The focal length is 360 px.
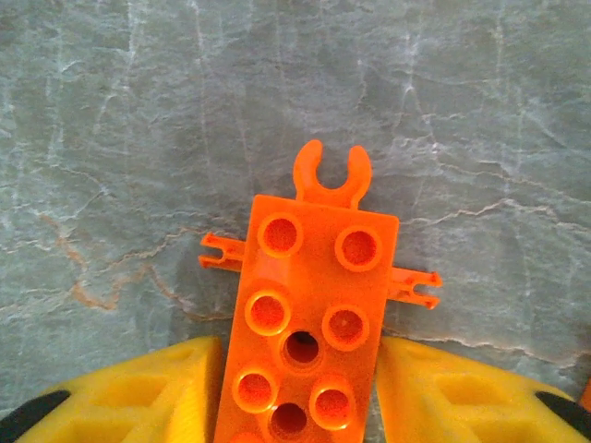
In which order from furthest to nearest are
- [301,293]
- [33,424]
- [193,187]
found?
[193,187]
[301,293]
[33,424]

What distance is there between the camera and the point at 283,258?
77mm

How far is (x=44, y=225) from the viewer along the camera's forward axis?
103 mm

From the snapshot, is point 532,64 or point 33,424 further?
point 532,64

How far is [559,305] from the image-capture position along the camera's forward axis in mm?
90

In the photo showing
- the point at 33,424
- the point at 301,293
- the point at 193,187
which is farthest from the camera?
the point at 193,187

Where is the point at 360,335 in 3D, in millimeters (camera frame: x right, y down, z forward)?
(13, 24, 74)

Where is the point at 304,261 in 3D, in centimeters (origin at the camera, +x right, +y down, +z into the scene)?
(0.1, 0.9, 7.7)

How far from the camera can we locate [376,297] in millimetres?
76

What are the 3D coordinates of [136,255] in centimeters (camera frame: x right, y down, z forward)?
(-4.5, 1.0, 10.0)

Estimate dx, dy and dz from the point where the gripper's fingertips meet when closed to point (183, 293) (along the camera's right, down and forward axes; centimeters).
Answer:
(-3.2, -1.5, 0.5)

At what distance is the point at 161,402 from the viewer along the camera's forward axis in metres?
0.061

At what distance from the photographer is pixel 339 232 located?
0.076 meters

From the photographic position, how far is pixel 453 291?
92 mm

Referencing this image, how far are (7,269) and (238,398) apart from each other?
8.0 centimetres

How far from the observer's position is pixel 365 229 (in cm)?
7.3

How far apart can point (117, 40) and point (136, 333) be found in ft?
0.274

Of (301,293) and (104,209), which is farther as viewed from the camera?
(104,209)

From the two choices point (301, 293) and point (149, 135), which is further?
point (149, 135)

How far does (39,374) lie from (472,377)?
0.113 meters

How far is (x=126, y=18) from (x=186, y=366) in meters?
0.096

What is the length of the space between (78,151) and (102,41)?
0.106ft

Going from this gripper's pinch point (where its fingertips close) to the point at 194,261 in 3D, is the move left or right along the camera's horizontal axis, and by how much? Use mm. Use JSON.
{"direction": "left", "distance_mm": 29}

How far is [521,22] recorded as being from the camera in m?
0.093

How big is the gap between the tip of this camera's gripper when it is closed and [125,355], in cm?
4.9

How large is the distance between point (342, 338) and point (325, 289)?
1.1 cm
